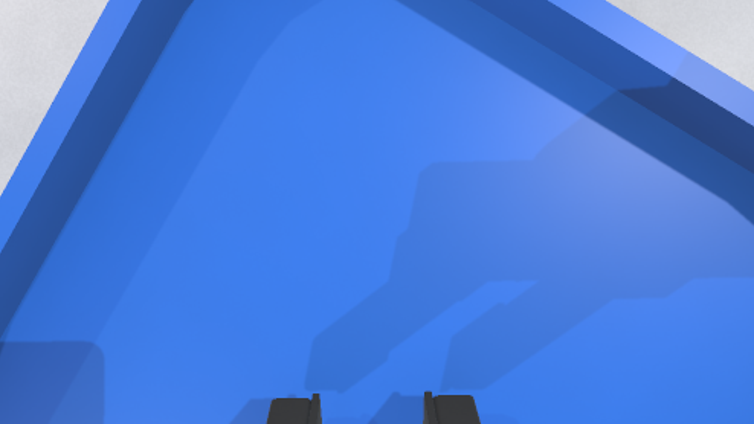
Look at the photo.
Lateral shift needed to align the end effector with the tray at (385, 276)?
Right by 0.004 metres

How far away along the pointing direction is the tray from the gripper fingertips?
0.022 metres

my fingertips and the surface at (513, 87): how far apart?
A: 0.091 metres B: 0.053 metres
A

